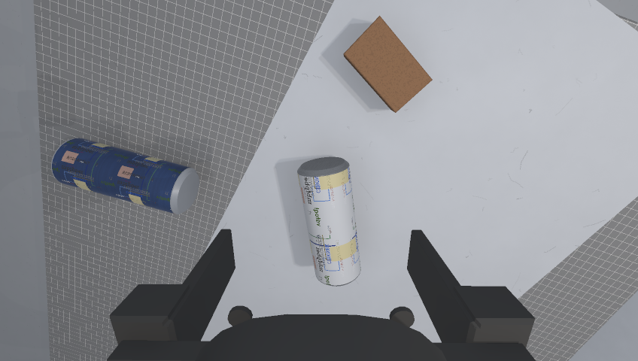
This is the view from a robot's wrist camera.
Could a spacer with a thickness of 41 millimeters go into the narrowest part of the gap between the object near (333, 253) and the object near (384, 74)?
yep
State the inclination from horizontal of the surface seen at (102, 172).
22°
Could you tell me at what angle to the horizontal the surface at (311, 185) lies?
23°
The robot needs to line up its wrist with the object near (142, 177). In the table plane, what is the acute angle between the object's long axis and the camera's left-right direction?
14°
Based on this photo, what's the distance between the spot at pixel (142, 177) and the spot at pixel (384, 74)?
255 millimeters
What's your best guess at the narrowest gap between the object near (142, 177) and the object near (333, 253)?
117 millimeters
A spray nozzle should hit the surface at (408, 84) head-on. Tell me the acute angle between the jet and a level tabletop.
90°
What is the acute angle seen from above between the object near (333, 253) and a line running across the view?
82°
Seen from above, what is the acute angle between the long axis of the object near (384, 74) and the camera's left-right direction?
45°
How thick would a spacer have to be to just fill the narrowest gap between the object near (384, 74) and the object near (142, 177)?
197 millimeters
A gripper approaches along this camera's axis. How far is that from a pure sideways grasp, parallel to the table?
69°
